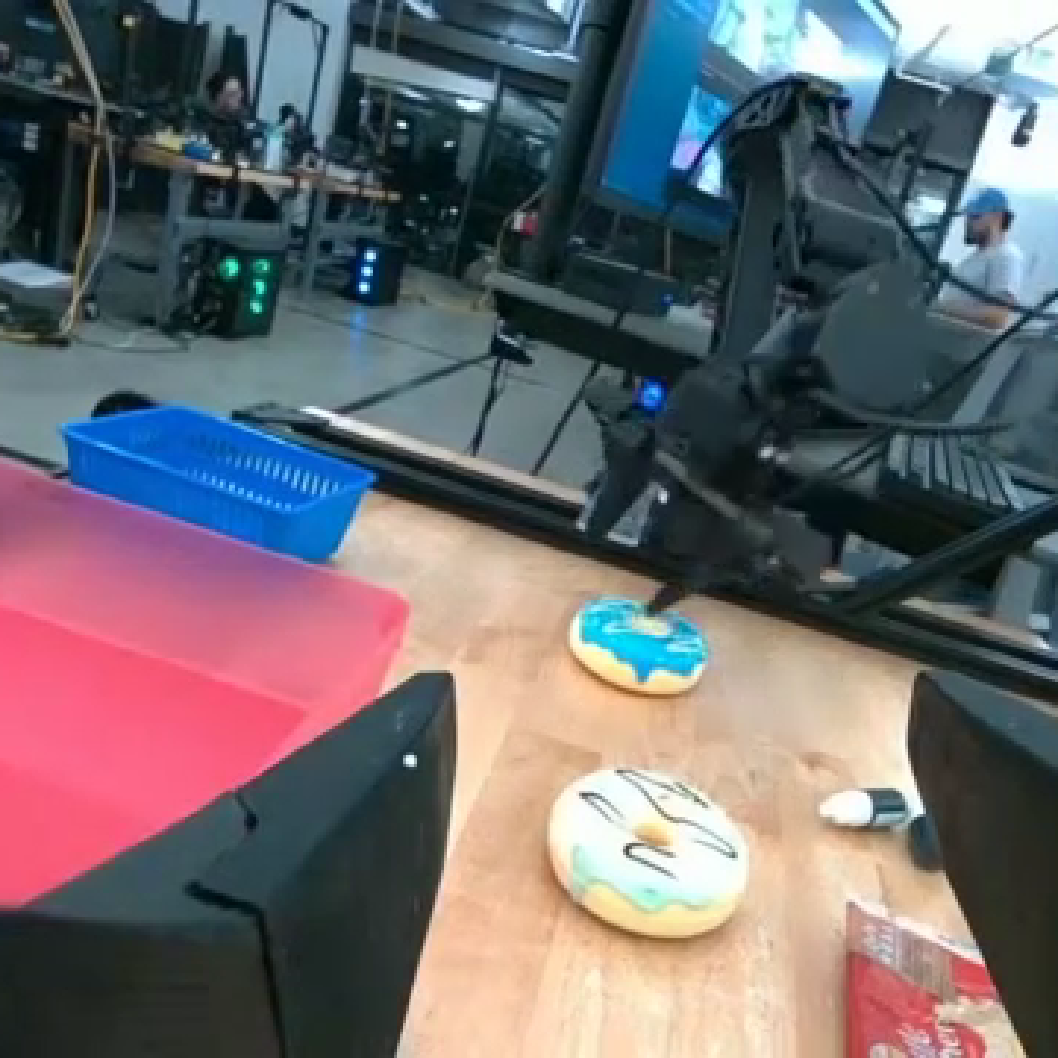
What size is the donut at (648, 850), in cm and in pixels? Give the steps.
Actual size ≈ 8.0 cm
Edges: (554, 806), (738, 898)
Size in the image = √((738 − 554)² + (898 − 806)²) = 206 px
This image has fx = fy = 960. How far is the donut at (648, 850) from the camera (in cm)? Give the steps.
Distance from the camera = focal length × actual size ÷ size in the image = 960 × 8.0 ÷ 206 = 37.3 cm
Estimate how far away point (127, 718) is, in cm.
39.9
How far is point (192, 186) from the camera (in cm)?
424.9
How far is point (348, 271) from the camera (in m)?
4.942
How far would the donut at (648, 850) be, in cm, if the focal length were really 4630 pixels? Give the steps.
Distance from the camera = focal length × actual size ÷ size in the image = 4630 × 8.0 ÷ 206 = 179.8 cm
